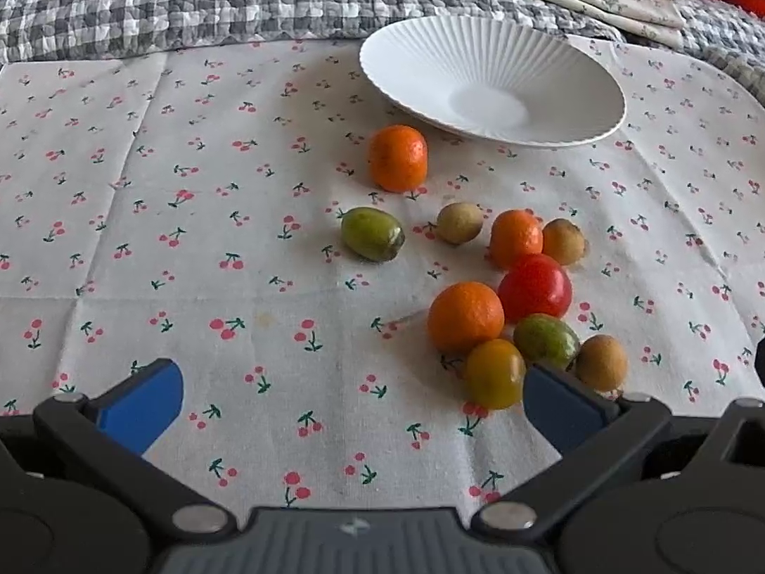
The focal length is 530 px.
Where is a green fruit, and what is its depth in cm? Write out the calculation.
Position in the image: (373, 233)
Opposite edges: (343, 217), (399, 248)
Apparent size = sqrt((399 - 343)**2 + (248 - 217)**2) = 64 px
Actual size ~ 3.5 cm
Distance = focal length * actual size / apparent size = 530 * 3.5 / 64 = 29.0 cm
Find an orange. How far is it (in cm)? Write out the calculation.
Position in the image: (467, 316)
Opposite edges: (428, 335), (499, 298)
Apparent size = sqrt((499 - 428)**2 + (335 - 298)**2) = 80 px
Actual size ~ 3.8 cm
Distance = focal length * actual size / apparent size = 530 * 3.8 / 80 = 25.2 cm
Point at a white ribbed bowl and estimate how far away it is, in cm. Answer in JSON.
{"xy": [502, 81], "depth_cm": 43.6}
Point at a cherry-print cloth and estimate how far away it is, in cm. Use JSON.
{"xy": [119, 214], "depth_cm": 31.4}
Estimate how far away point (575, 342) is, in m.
0.233
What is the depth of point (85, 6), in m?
0.446
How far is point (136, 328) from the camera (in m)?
0.255
